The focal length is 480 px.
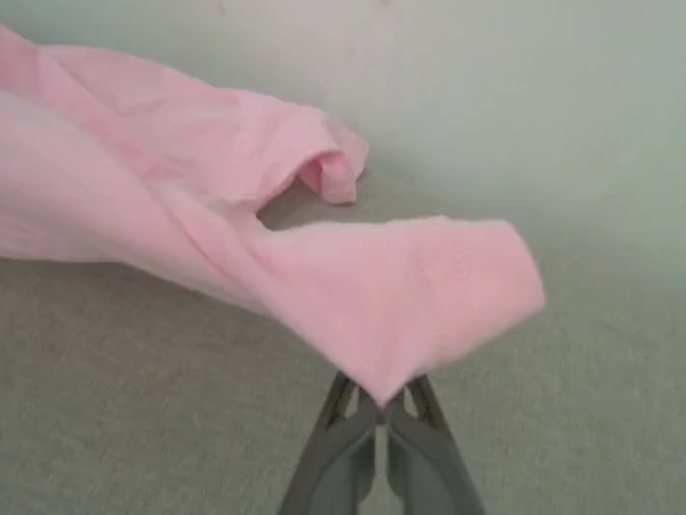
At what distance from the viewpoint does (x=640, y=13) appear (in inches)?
10.78

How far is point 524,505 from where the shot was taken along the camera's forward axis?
0.21 metres

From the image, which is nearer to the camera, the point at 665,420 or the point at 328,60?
the point at 665,420

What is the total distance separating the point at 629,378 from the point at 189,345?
244mm

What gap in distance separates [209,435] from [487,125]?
29.3cm

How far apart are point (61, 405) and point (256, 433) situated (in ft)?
0.26

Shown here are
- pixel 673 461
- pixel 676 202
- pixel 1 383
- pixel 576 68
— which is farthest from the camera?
pixel 676 202

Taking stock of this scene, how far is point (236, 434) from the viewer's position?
0.682 feet

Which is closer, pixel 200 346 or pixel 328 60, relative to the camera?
pixel 200 346

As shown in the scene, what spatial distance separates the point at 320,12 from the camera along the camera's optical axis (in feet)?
1.14

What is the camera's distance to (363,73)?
1.224 feet

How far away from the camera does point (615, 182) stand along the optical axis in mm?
368

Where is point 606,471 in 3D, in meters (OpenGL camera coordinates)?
(0.134, -0.109, -0.228)

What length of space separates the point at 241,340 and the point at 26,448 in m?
0.09

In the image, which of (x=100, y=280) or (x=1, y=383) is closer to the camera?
(x=1, y=383)

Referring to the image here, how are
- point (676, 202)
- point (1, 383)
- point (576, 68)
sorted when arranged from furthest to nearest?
point (676, 202)
point (576, 68)
point (1, 383)

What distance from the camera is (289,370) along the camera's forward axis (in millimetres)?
230

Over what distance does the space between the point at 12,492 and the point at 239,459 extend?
84 mm

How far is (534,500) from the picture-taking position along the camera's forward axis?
8.38 inches

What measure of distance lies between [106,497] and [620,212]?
402 millimetres

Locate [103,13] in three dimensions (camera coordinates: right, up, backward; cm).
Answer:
(-19.2, 19.6, -41.3)

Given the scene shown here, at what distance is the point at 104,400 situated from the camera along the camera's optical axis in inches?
8.18

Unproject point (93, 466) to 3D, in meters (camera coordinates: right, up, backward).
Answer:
(-0.098, -0.083, -0.192)
